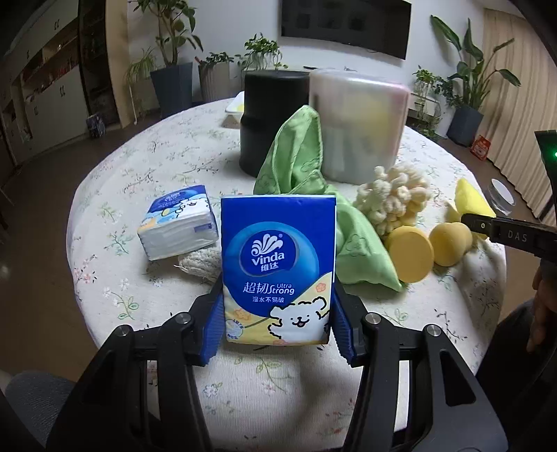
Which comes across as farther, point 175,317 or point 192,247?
point 192,247

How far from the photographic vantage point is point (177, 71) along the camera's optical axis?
1.38 meters

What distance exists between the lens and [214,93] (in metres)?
1.61

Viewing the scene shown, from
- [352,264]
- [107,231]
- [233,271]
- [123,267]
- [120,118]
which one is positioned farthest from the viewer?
[120,118]

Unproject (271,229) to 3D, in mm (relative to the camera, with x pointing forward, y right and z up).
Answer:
(93, -3, -3)

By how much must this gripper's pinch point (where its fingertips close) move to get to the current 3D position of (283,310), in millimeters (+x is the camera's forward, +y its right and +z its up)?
(-38, 3, -6)

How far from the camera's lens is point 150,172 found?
0.25 metres

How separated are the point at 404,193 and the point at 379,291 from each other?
0.08 metres

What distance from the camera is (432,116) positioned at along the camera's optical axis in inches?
67.91

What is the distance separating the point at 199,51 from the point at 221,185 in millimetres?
2112

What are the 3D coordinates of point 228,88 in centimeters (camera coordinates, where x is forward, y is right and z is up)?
(167.0, -44.2, 122.8)

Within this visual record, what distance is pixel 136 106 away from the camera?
5.791ft

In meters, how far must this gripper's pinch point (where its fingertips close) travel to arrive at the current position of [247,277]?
0.04

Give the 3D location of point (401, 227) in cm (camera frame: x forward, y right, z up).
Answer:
(14.3, 9.4, -0.4)

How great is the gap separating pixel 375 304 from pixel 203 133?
1.158ft

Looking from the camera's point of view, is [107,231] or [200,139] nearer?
[107,231]

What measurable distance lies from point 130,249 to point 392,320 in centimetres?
22.6

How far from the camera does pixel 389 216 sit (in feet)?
0.46

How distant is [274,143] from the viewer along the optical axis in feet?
0.47

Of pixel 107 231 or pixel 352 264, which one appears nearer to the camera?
pixel 352 264

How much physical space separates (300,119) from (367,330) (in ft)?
0.43

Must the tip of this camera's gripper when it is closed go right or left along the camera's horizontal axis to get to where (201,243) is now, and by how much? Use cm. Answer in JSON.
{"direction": "left", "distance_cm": 5.0}

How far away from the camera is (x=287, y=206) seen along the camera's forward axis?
93mm

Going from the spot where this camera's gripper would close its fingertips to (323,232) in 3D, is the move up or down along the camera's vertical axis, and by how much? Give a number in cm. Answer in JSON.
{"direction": "up", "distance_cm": 3.0}

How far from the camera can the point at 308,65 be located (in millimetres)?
1726

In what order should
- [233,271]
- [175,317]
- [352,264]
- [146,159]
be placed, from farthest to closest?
1. [146,159]
2. [352,264]
3. [233,271]
4. [175,317]

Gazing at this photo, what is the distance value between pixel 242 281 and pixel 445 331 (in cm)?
16.1
